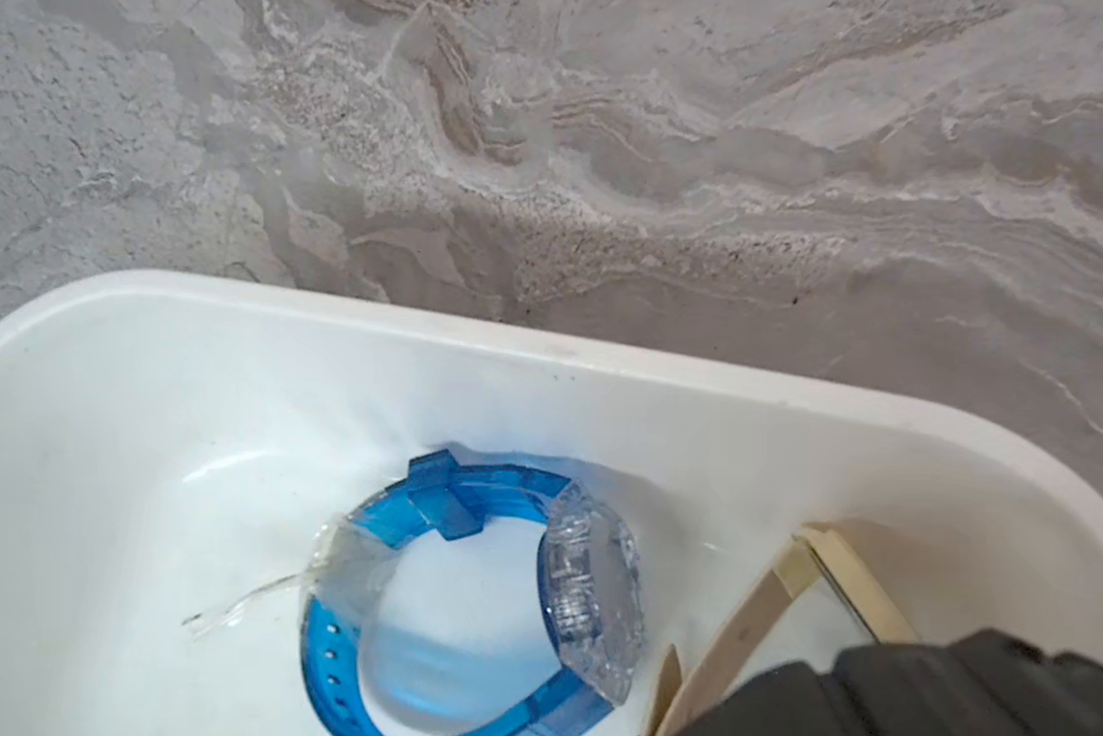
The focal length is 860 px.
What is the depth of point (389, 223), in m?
0.256
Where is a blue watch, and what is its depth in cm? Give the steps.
Position in the image: (456, 497)
Edge pixels: (307, 589), (642, 654)
Apparent size = √((642 − 307)² + (654 − 589)²) = 341 px
Real size ≈ 8.0 cm
Distance = focal length × real size ÷ apparent size = 860 × 8.0 ÷ 341 = 20.2 cm
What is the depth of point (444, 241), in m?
0.251
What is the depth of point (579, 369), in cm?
16.4
